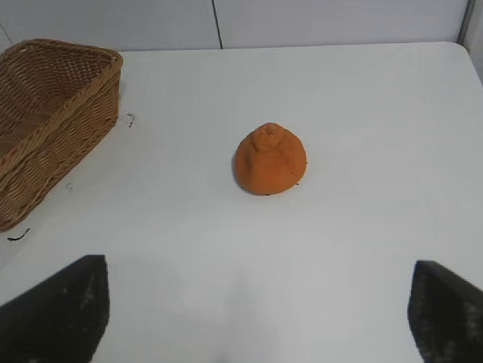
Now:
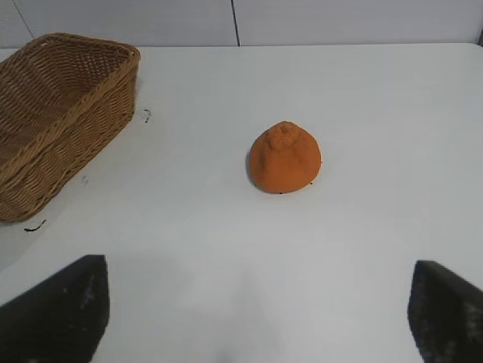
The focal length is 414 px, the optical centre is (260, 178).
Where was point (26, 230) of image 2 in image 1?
[9, 239]
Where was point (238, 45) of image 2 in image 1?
[221, 48]
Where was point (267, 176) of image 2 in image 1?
[254, 178]
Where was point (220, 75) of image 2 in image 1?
[204, 78]
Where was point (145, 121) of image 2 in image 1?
[129, 126]
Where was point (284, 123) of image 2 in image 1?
[268, 124]
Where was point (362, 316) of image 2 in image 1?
[351, 314]
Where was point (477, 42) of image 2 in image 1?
[456, 41]
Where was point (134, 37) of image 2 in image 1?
[116, 42]
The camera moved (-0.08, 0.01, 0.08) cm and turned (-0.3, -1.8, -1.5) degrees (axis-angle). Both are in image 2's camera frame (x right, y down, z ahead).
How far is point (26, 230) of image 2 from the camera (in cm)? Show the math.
Same point in image 1: (9, 239)
Lens distortion: small
Without the rotation = (9, 239) rotated by (0.3, 1.8, 1.5) degrees = (25, 229)
Shift in x = 25 - 26 = -1 px, too small to triangulate
Depth by eye ≈ 46.2 cm
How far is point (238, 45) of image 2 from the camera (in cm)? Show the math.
Same point in image 1: (221, 48)
Lens distortion: small
Without the rotation = (221, 48) rotated by (0.3, 1.8, 1.5) degrees = (237, 45)
Shift in x = 237 - 238 = -1 px, too small to triangulate
Depth by eye ≈ 71.1 cm
